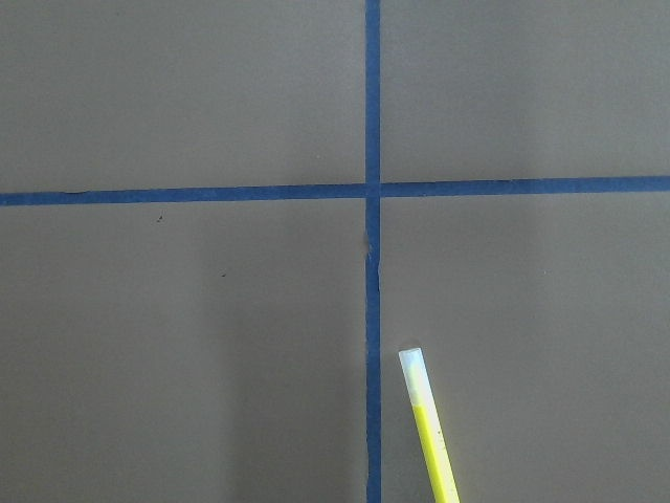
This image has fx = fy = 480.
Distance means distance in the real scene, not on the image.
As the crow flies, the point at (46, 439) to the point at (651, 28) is 52.6 cm.
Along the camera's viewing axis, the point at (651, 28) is 32.1 cm out.
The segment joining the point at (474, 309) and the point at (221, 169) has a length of 20.7 cm.
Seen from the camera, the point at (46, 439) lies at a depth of 37.1 cm.
